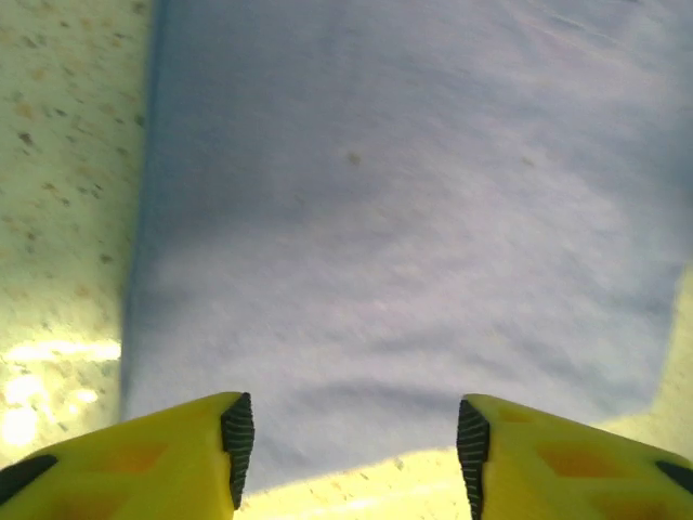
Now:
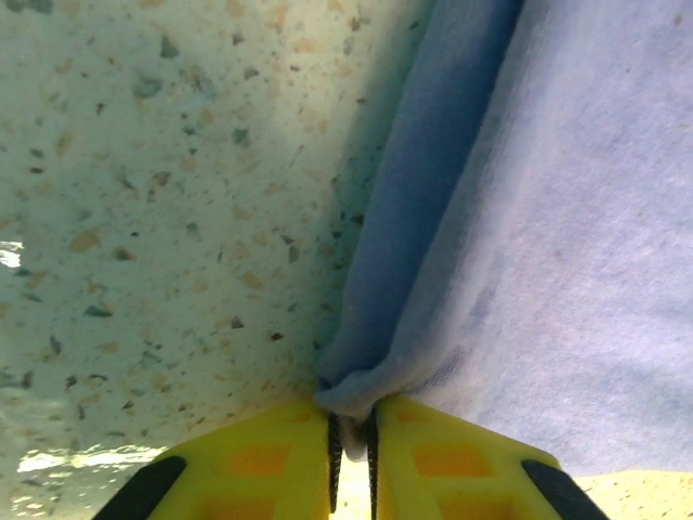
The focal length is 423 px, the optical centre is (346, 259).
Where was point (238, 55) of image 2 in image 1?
out of view
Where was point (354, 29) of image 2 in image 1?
[29, 239]
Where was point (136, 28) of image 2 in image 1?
out of view
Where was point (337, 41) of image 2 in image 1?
[18, 248]
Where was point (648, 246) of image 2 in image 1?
[321, 320]
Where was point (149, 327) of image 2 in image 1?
out of view
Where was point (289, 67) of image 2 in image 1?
out of view
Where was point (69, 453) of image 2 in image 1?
out of view
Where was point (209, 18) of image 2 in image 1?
out of view
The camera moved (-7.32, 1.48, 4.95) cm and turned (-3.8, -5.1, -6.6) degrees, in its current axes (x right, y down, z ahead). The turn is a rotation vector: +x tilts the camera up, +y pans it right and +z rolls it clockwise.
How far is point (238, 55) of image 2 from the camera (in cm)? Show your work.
Same point in image 1: out of view, so can't triangulate
Depth ~ 6.2 cm
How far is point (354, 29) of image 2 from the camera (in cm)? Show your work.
Same point in image 1: (29, 239)
Lens distortion: small
With the camera's turn undone = (29, 239) rotated by (3.8, 5.1, 6.6) degrees = (88, 180)
Shift in x = 88 - 354 = -266 px
Pixels from centre = 88 - 346 = -258 px
Depth = (focal length * move right - pixels from centre * move ahead) / shift = (423 * (-7.32) - (-258) * 4.95) / (-266) = (-3096.36 - (-1277.1)) / (-266) = -1819.26 / (-266) = 6.8 cm
